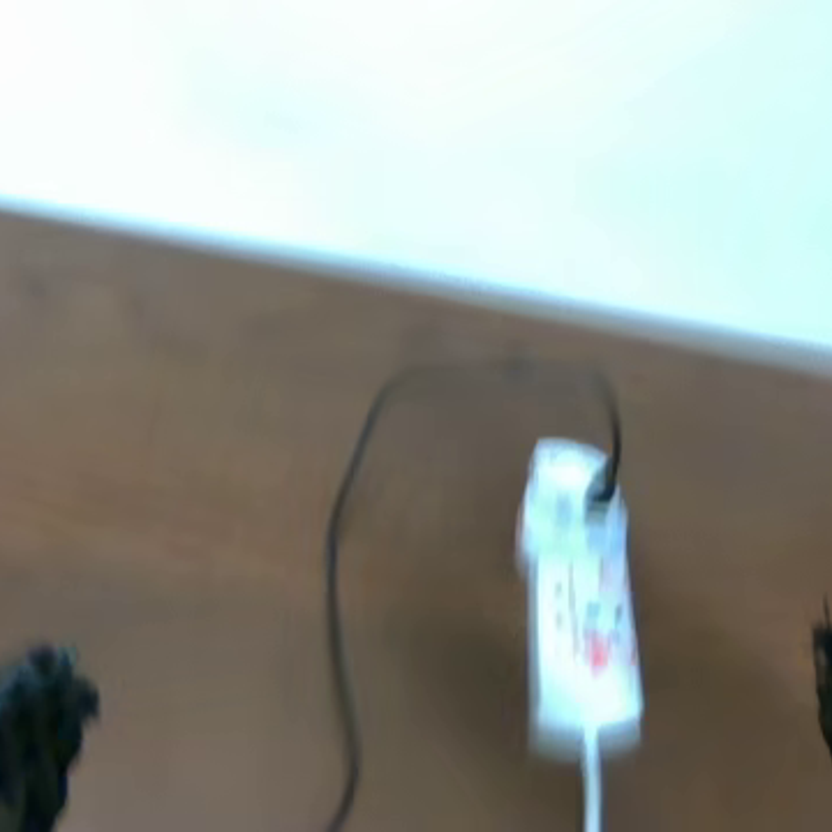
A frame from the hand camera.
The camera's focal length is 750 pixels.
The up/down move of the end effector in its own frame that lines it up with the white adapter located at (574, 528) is 0.195m down.
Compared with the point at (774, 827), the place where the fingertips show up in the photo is higher.
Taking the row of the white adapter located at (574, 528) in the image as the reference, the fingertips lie below it.
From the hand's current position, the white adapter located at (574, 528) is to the right.
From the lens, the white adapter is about 0.480m away.
